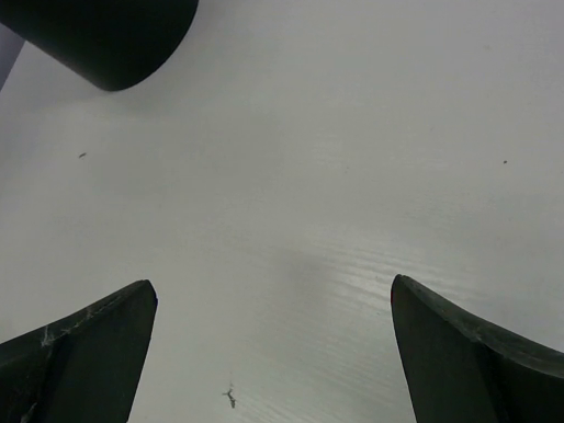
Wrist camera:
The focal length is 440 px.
<question>Ranking the point at (164, 179) and the point at (149, 393) by distance from the camera, which comes out farther? Answer in a sentence.</question>
<answer>The point at (164, 179) is further.</answer>
<question>how far the point at (542, 70) from the point at (149, 393)
Measure in cm. Answer in a sentence.</question>
<answer>It's about 35.0 cm.</answer>
<question>Which is more close to camera, the point at (251, 141) or the point at (542, 70)? Tell me briefly.</question>
<answer>Looks like the point at (542, 70).</answer>
<question>Distance between the point at (164, 179) and the point at (251, 141) please
Measure in cm. Tell me briefly.</question>
<answer>Approximately 9.7 cm.</answer>
